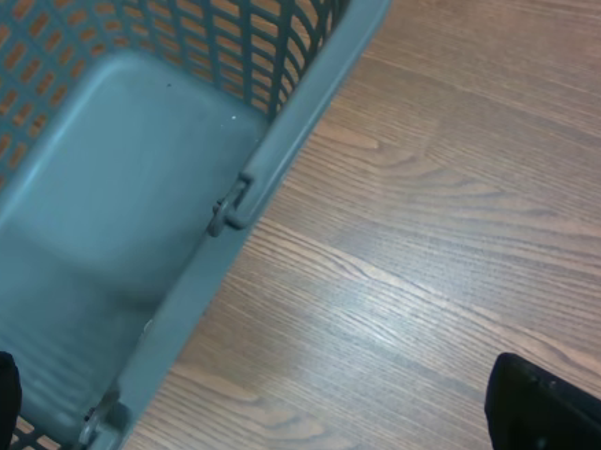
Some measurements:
Question: Lateral shift needed to align the end effector with the basket seen at (61, 118) (cm)? Just the number. Positive means left.
Answer: +19.5

Question: What's the camera's distance to the basket seen at (61, 118) (cm)? Just the number.
Answer: 46.9

